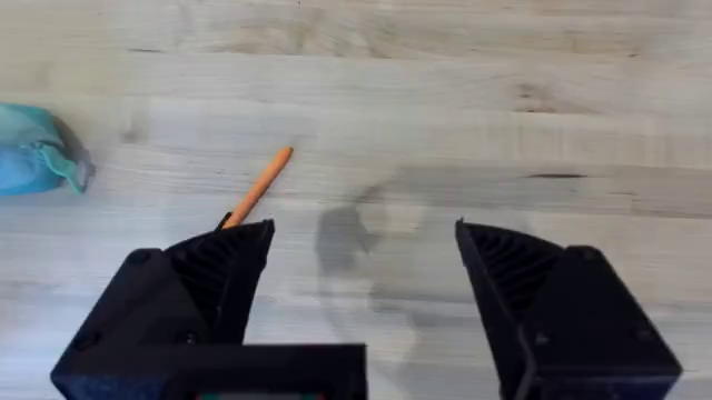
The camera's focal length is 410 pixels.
sensor-to-pen seen at [261, 183] distance (cm): 38
the surface at [57, 185] depth (from camera) (cm): 39
the surface at [397, 20] camera distance (cm): 38
the surface at [413, 59] observed depth (cm): 38
